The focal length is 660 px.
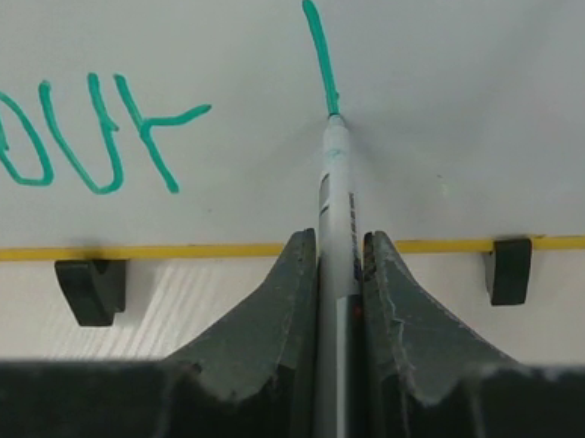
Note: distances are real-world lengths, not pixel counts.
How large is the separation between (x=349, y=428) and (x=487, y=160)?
13.5 centimetres

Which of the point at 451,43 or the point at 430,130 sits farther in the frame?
the point at 430,130

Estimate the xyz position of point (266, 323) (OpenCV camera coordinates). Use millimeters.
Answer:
(-3, 14, 92)

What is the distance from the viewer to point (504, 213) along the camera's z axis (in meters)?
0.221

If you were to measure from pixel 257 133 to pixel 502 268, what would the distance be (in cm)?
10.1

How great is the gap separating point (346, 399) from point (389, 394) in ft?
0.089

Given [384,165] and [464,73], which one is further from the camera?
[384,165]

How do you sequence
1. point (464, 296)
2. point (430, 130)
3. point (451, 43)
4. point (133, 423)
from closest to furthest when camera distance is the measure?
point (133, 423) → point (451, 43) → point (430, 130) → point (464, 296)

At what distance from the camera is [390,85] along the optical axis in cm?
19.0

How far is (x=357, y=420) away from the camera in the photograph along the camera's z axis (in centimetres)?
9.4

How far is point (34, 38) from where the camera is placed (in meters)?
0.191

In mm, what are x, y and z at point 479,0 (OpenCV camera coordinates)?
(51, -59, 169)

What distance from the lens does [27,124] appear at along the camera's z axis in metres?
0.213

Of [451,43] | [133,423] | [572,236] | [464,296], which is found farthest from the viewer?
[464,296]

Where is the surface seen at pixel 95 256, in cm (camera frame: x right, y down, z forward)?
(-7.3, 1.3, 25.3)

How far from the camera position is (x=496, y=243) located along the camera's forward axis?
23.0 cm

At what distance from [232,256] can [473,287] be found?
97 millimetres

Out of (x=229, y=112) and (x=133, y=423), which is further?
(x=229, y=112)

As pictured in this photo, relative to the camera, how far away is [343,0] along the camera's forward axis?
0.567 ft

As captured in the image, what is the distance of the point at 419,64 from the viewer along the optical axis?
0.184 meters

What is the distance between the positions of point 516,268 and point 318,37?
11.3 cm

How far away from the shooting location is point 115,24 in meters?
0.185

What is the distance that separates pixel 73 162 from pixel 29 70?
0.035 m
